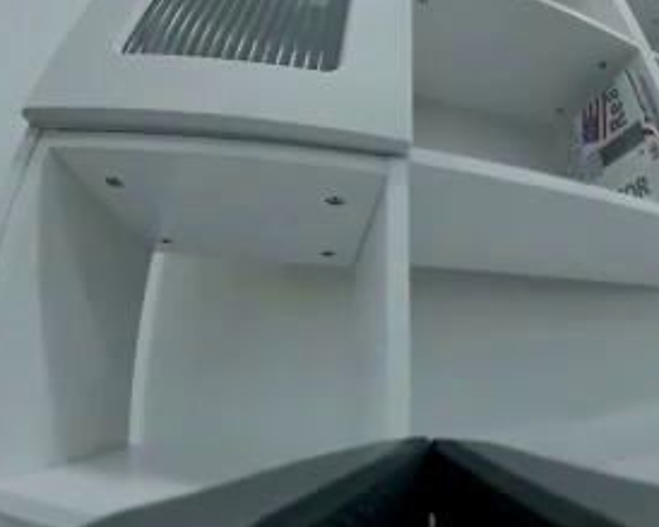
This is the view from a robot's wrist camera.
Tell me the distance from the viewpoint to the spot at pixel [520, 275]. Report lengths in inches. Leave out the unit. 19.8
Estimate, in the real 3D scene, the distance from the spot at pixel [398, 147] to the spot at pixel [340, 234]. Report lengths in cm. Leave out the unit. 12.7
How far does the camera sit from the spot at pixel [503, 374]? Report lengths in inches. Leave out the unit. 18.1
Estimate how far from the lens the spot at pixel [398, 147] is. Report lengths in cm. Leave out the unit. 25.9
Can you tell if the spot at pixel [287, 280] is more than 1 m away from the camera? no
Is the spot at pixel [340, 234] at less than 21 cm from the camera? no
